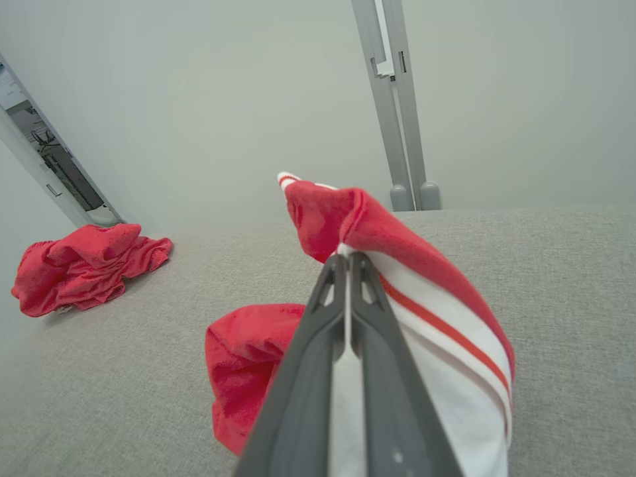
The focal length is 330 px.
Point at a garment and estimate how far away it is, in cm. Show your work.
Pixel: (73, 270)
Endpoints: (77, 229), (103, 302)
Size in pixels = √((103 − 77)² + (302 − 229)²) = 77 px
Physical size ≈ 10.2 cm
Depth = focal length × physical size ÷ size in pixels = 330 × 10.2 ÷ 77 = 43.7 cm
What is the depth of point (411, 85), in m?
0.60
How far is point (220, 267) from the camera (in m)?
0.42
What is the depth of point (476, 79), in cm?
55.9
